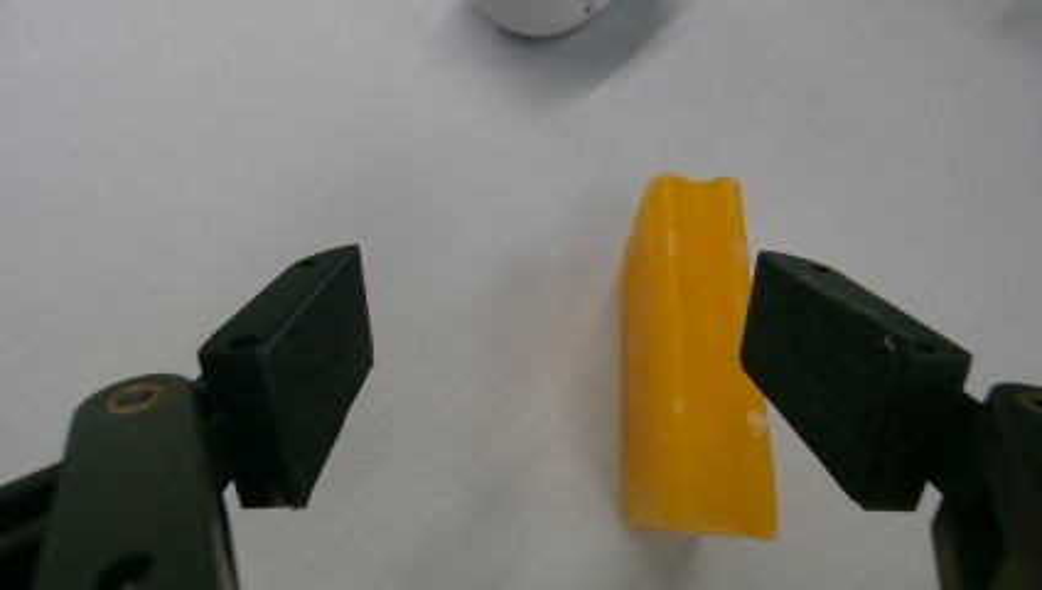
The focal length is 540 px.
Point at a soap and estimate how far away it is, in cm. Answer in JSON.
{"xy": [696, 433], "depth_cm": 14.4}
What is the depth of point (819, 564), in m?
0.188
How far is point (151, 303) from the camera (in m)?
0.223
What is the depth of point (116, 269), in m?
0.230
